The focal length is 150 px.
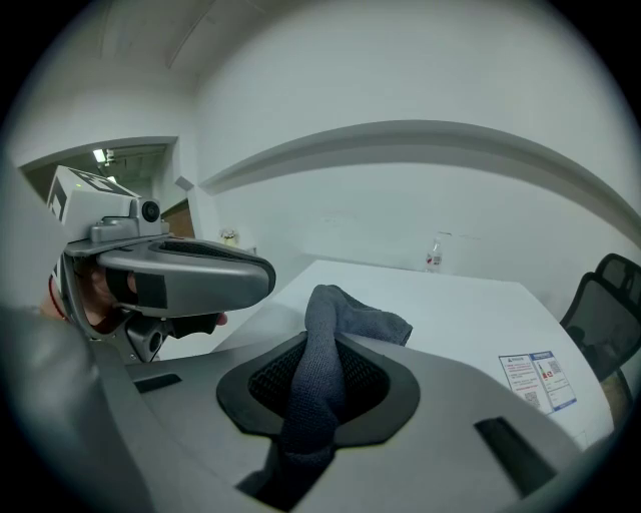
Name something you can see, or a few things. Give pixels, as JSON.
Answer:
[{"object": "printed sticker", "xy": [537, 378]}]

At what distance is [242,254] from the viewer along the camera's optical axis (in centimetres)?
9.3

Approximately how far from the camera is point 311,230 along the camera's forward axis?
1051 millimetres

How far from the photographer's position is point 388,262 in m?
0.857

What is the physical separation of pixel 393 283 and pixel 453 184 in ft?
2.438

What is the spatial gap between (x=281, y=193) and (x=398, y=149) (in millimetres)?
825

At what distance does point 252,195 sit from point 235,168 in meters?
0.312

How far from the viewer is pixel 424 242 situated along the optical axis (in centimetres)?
72.2

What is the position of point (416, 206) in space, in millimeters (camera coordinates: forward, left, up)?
(687, -493, 268)

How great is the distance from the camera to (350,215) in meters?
0.882

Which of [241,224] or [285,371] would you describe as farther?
[241,224]

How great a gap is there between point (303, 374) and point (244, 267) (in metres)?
0.076

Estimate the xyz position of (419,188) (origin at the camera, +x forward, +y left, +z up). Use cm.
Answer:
(64.9, -49.8, 35.4)

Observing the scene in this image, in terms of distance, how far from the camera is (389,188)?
0.725m

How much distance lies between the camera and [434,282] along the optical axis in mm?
217

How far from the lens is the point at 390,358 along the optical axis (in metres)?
0.068

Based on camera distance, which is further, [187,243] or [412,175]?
[412,175]

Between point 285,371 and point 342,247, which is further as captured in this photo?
point 342,247
